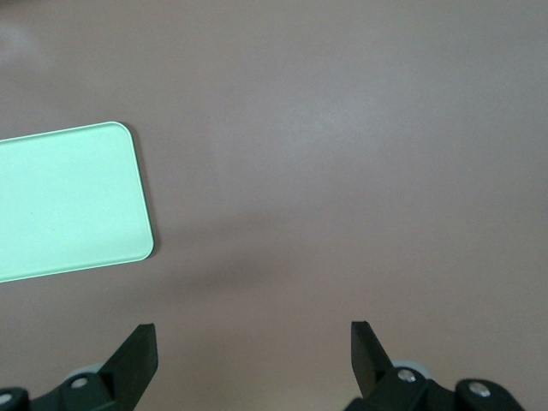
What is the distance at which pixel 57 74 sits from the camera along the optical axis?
23.62 inches

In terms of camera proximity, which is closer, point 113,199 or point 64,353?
point 113,199

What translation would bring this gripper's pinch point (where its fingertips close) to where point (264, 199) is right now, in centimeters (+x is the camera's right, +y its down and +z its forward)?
(-1.2, -7.4, 46.1)

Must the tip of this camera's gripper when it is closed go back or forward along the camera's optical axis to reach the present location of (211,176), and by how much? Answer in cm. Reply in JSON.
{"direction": "forward", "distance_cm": 45.7}

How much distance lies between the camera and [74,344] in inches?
26.27

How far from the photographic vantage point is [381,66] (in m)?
0.59

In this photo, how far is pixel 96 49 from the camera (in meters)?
0.59

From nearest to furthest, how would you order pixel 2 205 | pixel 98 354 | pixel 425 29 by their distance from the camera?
pixel 425 29, pixel 2 205, pixel 98 354

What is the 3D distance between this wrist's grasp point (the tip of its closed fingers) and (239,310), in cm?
51.4

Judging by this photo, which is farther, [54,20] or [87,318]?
[87,318]

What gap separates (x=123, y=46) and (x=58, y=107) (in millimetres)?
166

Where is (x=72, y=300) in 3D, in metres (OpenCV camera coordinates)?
(-0.407, 0.186, 0.655)

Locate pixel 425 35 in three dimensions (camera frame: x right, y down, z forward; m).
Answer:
(0.266, -0.305, 0.583)

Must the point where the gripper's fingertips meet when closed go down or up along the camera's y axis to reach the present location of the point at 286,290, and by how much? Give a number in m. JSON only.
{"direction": "down", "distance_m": 0.104}

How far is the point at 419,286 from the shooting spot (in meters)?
0.64

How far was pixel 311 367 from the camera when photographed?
66.6cm

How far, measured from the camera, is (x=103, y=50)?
1.948ft

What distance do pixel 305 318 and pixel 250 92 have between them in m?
0.44

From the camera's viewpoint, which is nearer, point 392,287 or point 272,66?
point 272,66

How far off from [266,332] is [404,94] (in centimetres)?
52.3

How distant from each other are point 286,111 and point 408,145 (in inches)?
9.16

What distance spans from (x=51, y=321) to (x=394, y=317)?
0.69m

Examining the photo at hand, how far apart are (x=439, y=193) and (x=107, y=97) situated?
25.26 inches

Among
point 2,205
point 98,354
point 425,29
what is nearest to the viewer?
point 425,29

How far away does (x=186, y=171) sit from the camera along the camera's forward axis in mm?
620

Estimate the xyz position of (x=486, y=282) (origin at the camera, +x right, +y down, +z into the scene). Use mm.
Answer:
(410, 148, 640)

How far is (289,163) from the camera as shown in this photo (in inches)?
24.25
